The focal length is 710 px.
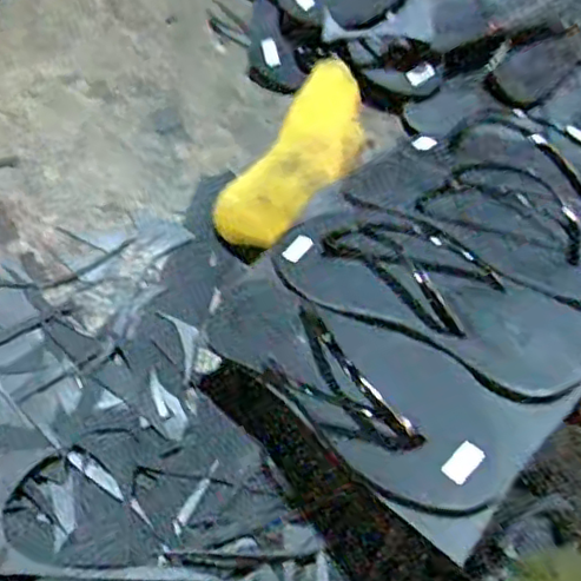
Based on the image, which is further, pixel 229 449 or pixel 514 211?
pixel 229 449

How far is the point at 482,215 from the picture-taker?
0.572 metres

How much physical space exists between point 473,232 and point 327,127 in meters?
0.222

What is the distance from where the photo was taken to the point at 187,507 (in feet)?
1.988

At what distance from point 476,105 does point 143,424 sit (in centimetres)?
47.4

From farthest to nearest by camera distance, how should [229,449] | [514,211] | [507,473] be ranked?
[229,449] > [514,211] > [507,473]

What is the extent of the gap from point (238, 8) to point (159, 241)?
12.10 inches

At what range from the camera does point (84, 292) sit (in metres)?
0.689

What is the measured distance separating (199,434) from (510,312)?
282 millimetres

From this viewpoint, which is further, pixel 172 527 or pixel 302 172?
pixel 302 172

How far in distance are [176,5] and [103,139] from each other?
20.0 cm

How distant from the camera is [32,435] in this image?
0.609 metres

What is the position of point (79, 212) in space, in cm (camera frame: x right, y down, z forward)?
(-22.3, -8.2, 72.6)

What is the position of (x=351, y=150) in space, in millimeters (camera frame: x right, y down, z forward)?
(60, -145, 754)

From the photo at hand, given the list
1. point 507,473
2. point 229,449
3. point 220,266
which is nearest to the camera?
point 507,473

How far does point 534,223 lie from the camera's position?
0.551 meters

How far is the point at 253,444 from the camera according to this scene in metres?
0.634

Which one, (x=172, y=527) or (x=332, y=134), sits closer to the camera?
(x=172, y=527)

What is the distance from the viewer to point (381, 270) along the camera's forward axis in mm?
559

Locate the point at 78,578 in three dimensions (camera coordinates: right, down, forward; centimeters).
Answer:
(-17.6, 24.0, 57.2)

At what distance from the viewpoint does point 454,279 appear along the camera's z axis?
53.5 centimetres

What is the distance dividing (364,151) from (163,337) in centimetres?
29.9

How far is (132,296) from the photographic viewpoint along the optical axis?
69.3cm
